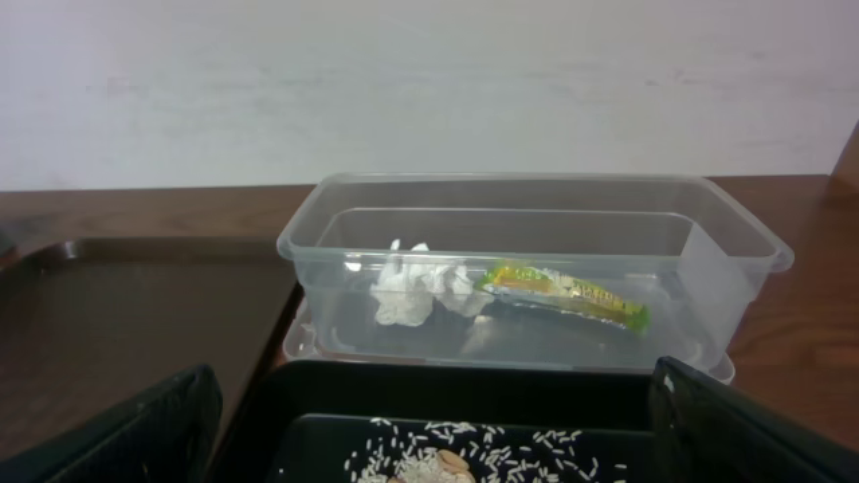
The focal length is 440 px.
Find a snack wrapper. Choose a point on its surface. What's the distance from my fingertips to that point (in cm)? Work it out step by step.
Where the fingertips would meet: pixel (424, 399), depth ≈ 9.5 cm
Snack wrapper: pixel (526, 286), depth ≈ 28.2 cm
Forward = object depth − fingertip depth = 28.2 − 9.5 = 18.7 cm
Right of the fingertips ≈ 6.6 cm
Down from the fingertips ≈ -0.4 cm
Straight-line distance = √(forward² + right² + down²) = √(18.7² + 6.6² + (-0.4)²) = 19.8 cm
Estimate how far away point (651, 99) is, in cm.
55.1
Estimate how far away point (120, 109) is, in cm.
57.4
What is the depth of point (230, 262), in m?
0.45
